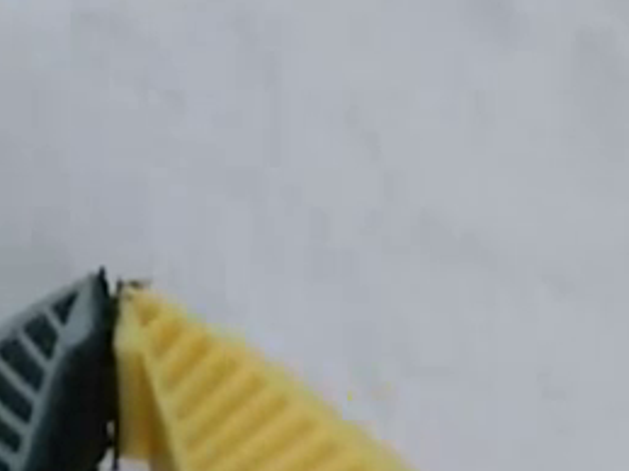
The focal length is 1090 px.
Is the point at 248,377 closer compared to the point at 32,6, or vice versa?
the point at 248,377

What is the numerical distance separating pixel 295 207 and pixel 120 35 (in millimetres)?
49

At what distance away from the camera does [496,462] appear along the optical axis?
167 millimetres

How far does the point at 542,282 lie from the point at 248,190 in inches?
1.99

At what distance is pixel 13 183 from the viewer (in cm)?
20.7

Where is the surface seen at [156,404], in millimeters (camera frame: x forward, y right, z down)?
(114, -16, 17)

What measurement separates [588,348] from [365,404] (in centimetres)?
3.5

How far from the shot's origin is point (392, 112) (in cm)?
17.8

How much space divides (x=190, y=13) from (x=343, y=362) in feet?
0.223

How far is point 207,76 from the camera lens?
0.192 metres

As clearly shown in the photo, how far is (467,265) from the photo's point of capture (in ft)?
0.562

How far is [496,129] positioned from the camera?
17.1cm

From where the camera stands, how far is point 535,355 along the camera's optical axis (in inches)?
6.54

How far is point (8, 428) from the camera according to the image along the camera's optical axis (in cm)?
10.5

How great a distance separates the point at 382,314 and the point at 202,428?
7.0 centimetres

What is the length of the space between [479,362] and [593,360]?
1.6cm

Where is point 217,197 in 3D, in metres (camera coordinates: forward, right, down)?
(0.189, -0.017, -0.006)

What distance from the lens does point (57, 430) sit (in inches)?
4.22

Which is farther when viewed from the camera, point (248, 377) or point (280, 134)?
point (280, 134)

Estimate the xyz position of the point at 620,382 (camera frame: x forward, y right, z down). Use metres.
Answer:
(0.161, 0.042, 0.020)

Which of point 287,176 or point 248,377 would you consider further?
point 287,176
